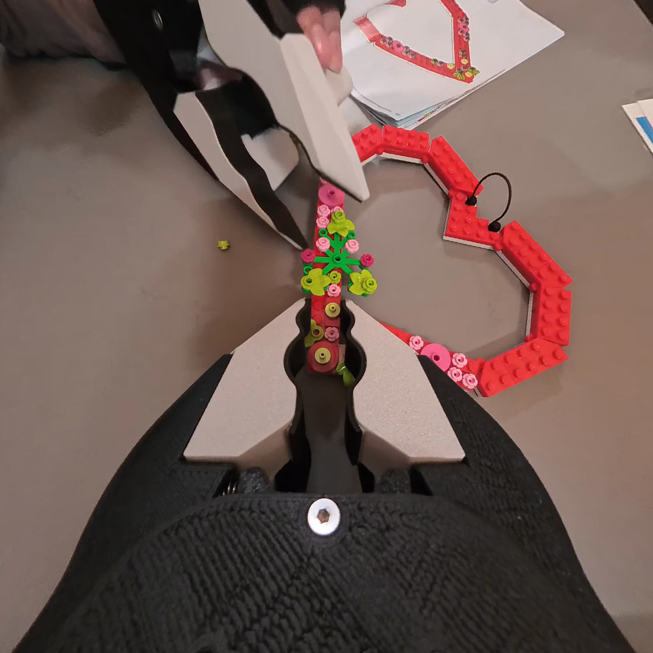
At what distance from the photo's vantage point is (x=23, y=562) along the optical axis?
13.9cm

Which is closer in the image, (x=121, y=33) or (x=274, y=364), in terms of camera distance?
(x=274, y=364)

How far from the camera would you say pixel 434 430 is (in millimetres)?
70

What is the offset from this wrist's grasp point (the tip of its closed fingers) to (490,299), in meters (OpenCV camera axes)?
(0.098, -0.003, 0.010)

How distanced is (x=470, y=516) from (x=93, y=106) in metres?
0.359

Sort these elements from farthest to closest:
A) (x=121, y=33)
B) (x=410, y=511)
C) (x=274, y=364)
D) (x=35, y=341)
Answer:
(x=35, y=341) > (x=121, y=33) > (x=274, y=364) > (x=410, y=511)

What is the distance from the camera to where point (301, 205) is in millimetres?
190

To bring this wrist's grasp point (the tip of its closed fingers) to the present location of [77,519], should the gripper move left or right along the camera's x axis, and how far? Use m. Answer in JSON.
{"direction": "left", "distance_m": 0.130}

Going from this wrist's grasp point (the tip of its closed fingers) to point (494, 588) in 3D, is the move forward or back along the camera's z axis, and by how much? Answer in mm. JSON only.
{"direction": "back", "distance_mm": 112}

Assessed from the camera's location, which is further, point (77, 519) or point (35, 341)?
point (35, 341)

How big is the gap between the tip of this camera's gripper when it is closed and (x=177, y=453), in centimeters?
10.5

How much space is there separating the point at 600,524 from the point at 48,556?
0.892 feet

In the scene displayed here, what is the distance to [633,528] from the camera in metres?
0.128

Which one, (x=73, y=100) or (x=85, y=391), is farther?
(x=73, y=100)

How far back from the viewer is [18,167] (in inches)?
8.47

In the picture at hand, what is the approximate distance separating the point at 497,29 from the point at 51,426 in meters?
0.427

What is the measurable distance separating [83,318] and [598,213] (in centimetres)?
33.6

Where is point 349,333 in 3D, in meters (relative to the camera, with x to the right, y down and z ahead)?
(0.009, 0.003, 0.107)

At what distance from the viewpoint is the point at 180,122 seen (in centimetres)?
15.5

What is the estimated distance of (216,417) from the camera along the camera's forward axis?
0.073m

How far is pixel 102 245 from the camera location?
0.190m

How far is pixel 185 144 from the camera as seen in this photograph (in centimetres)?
16.5

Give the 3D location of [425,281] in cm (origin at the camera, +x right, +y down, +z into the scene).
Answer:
(6.1, -2.8, 16.9)

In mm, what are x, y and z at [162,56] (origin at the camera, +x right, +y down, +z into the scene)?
(-79, -130, 132)

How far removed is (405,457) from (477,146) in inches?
8.83

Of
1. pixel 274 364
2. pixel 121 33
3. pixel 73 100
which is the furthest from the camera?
pixel 73 100

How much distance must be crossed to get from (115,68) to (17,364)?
0.259 metres
